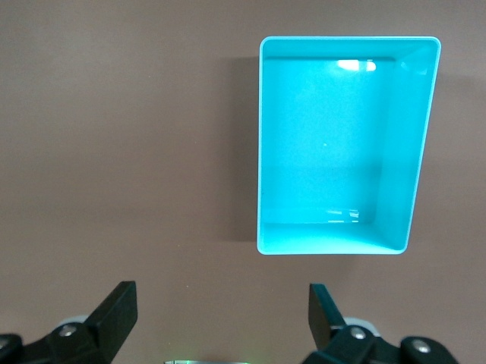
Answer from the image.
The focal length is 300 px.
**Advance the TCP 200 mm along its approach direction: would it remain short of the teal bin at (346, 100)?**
Yes.

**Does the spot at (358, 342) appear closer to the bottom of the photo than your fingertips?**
Yes.

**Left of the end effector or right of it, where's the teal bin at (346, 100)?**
Right.

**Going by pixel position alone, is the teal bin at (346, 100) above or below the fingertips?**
Above.

